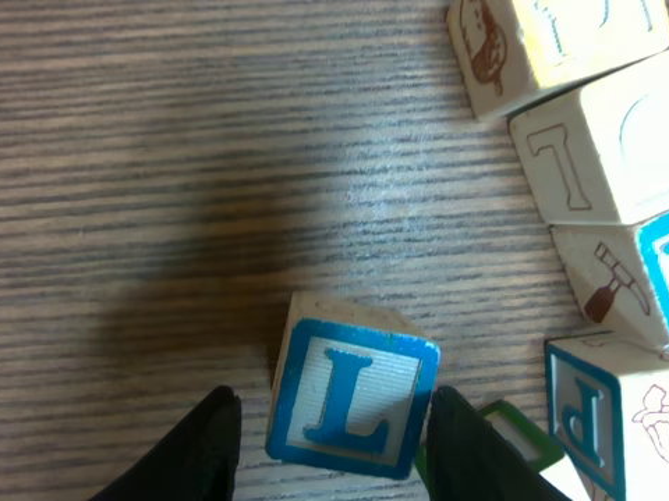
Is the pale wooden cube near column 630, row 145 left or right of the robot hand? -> right
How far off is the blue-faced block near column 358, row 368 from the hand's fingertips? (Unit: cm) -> 1.6 cm
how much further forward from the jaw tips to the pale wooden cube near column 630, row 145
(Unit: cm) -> 1.7 cm
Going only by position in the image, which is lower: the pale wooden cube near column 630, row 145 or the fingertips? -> the fingertips
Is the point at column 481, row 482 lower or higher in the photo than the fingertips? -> lower
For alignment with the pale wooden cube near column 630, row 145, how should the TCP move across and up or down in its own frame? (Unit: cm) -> 6.0 cm right and 5.2 cm up
